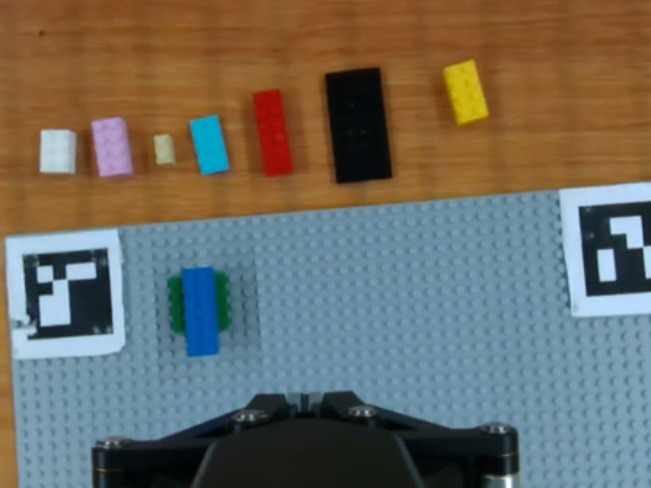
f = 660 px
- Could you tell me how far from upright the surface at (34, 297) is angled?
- roughly 88 degrees
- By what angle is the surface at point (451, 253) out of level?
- roughly 3 degrees
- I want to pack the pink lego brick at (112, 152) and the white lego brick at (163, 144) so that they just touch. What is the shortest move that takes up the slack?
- roughly 0.013 m
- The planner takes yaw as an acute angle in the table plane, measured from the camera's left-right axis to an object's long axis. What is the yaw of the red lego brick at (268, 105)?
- roughly 82 degrees
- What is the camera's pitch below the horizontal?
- roughly 88 degrees
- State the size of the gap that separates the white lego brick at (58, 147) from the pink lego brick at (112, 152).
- roughly 0.012 m
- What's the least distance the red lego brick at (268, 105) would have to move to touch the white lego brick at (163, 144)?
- roughly 0.049 m
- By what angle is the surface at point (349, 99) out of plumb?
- roughly 87 degrees
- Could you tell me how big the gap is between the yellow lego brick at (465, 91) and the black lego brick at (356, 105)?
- roughly 0.035 m
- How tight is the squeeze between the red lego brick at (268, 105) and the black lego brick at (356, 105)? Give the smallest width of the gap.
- roughly 0.024 m
